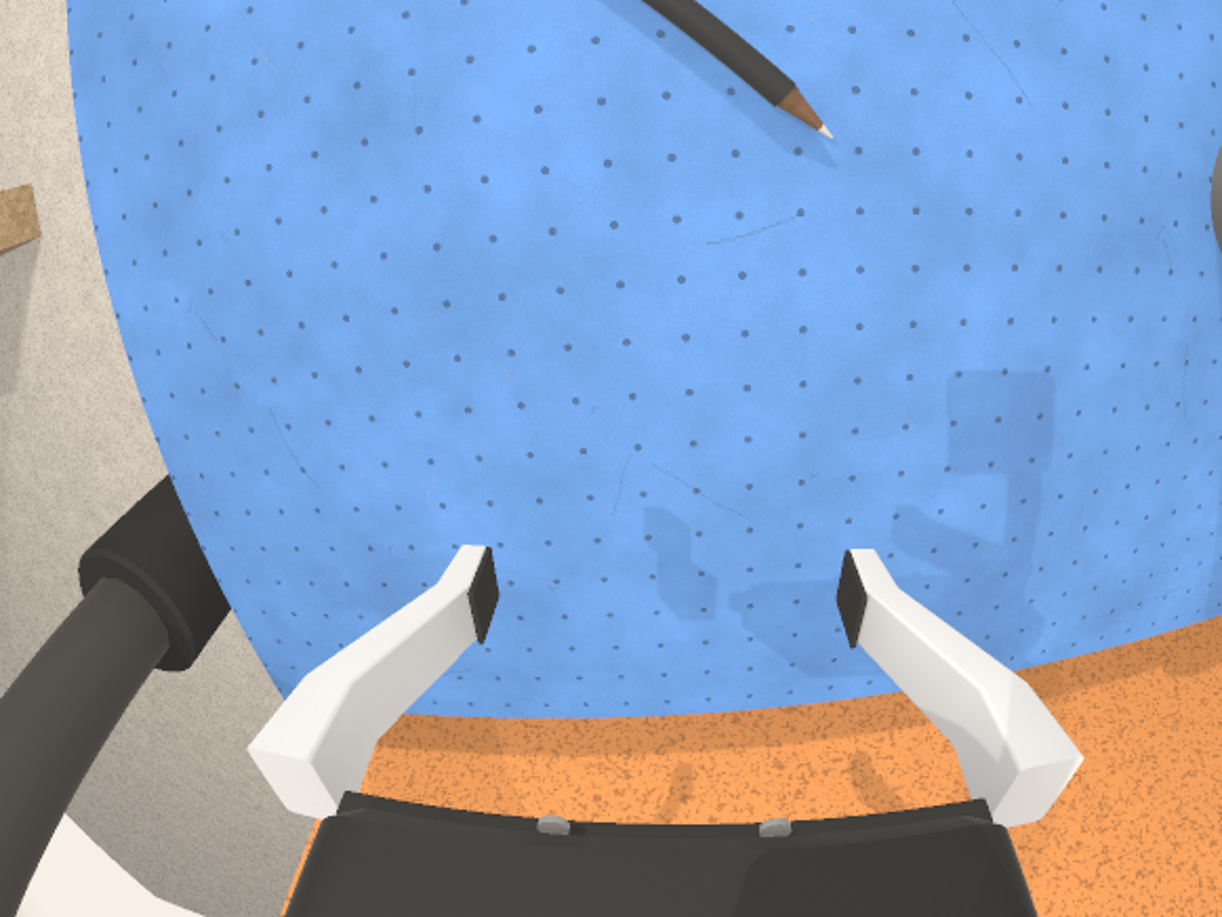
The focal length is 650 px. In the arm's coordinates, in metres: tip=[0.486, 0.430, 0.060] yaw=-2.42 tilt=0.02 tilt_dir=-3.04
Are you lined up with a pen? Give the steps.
Pen: pixel (688, 17)
Spot straight below the gripper: (666, 429)
Error right in the picture ≈ 0.007 m
Error up in the picture ≈ 0.141 m
Picture right, in the arm's axes = (cos(yaw), sin(yaw)) = (cos(-2.42), sin(-2.42)) = (-0.751, -0.661)
Picture up, in the arm's axes = (-sin(yaw), cos(yaw)) = (0.661, -0.751)
Move = error right × picture right + error up × picture up = 0.007 × (-0.751, -0.661) + 0.141 × (0.661, -0.751) = (0.088, -0.111) m
Target = tip + move = (0.486, 0.430) + (0.088, -0.111) = (0.574, 0.319) m
Length of the move = √(0.088² + (-0.111)²) = 0.142 m
Lined up (within 0.02 m)? 0.142 ≥ 0.02, so no
